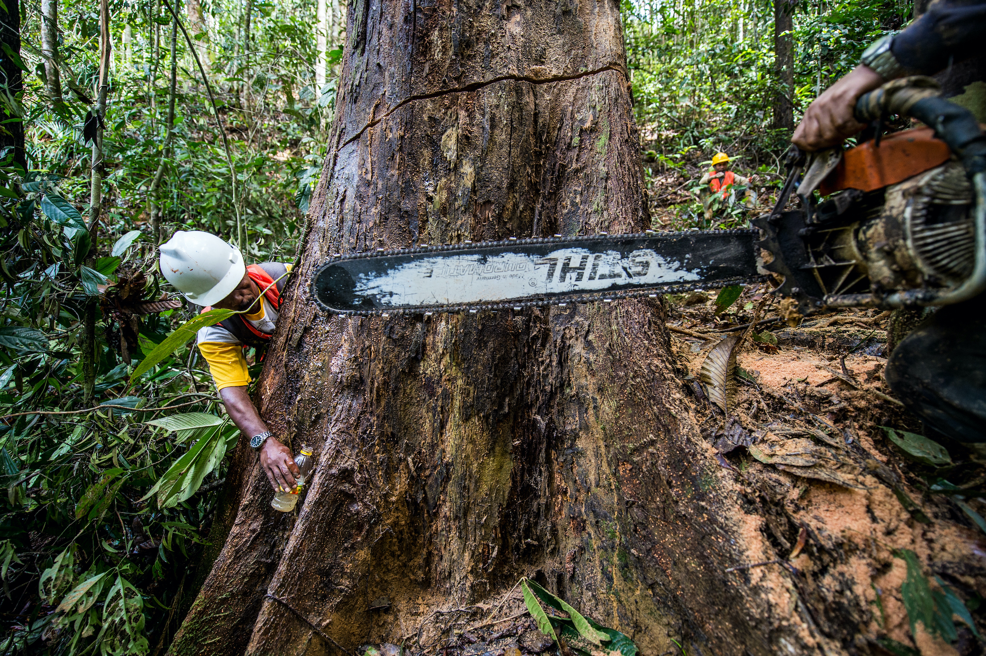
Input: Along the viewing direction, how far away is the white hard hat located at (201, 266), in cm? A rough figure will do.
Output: Roughly 131 centimetres.
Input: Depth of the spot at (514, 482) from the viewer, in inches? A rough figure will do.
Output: That's 46 inches.
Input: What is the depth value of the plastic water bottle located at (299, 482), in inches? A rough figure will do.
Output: I'd estimate 46 inches.
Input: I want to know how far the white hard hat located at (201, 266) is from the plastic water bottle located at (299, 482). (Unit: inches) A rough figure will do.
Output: Around 24 inches.
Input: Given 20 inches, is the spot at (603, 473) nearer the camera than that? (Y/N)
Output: N
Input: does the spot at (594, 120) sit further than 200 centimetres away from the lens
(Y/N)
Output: N
